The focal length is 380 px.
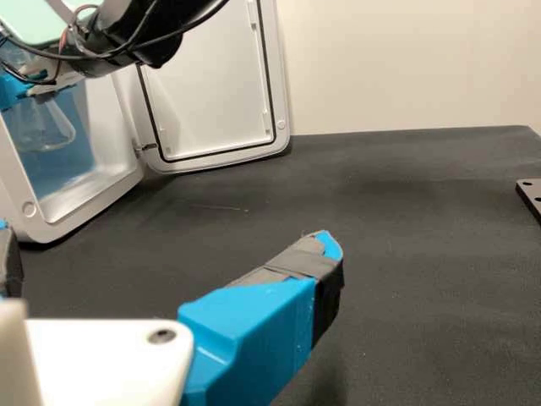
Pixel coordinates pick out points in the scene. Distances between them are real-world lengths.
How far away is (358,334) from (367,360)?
2.4 centimetres

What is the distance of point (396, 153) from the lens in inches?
25.18

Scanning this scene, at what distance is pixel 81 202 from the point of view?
0.538 meters

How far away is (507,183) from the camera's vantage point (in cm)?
48.8

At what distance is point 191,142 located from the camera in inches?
26.60

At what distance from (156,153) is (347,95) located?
0.389 metres

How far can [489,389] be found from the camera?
236mm

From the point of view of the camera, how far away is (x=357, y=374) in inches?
10.14

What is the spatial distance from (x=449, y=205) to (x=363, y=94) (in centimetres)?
37.1

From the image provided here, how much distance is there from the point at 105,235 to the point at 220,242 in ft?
0.543

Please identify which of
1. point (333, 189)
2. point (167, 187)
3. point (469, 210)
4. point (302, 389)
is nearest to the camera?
point (302, 389)

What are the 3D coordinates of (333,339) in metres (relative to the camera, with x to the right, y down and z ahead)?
(0.049, 0.102, 0.287)

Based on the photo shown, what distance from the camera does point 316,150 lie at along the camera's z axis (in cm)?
71.2

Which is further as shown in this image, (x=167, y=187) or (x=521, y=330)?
(x=167, y=187)

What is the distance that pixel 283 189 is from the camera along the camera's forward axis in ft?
1.845

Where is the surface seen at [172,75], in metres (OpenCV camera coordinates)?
(-0.161, -0.214, 0.633)

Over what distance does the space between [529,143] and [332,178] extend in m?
0.321

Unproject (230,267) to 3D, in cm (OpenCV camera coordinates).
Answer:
(-4.0, 6.6, 39.2)

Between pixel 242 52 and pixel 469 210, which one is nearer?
pixel 469 210

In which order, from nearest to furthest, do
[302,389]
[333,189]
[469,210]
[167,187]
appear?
[302,389], [469,210], [333,189], [167,187]

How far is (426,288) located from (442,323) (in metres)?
0.042

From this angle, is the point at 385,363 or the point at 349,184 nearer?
the point at 385,363

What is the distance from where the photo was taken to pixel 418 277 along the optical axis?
34.0 cm
